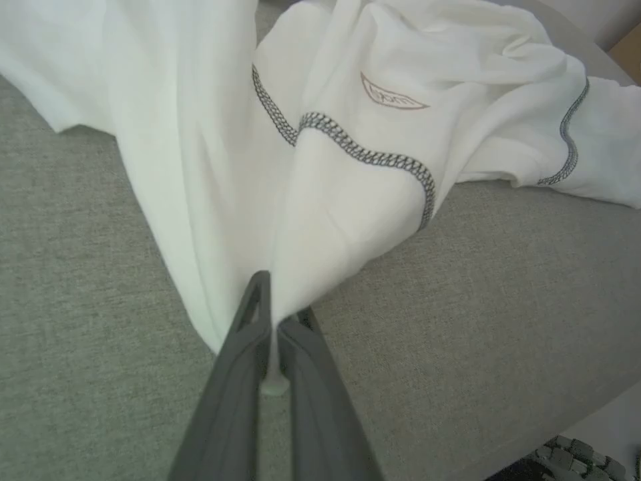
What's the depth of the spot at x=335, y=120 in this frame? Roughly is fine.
6 inches
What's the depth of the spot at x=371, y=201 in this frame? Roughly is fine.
5 inches
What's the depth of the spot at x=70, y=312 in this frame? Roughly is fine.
4 inches
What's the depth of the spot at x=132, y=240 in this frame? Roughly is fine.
5 inches
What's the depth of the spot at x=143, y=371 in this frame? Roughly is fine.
4 inches
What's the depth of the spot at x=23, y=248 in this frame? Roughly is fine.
4 inches
